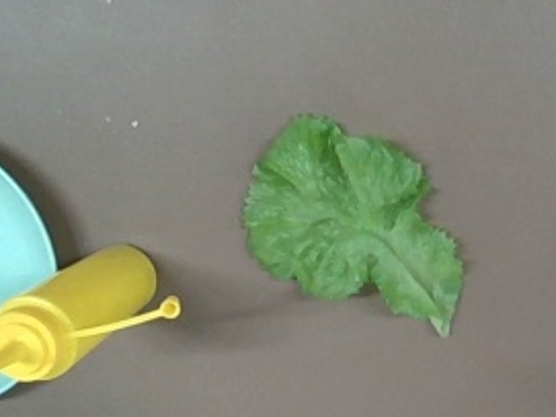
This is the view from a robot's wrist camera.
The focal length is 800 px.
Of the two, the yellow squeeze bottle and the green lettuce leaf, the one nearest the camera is the yellow squeeze bottle.
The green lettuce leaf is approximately 14.0 cm in width.
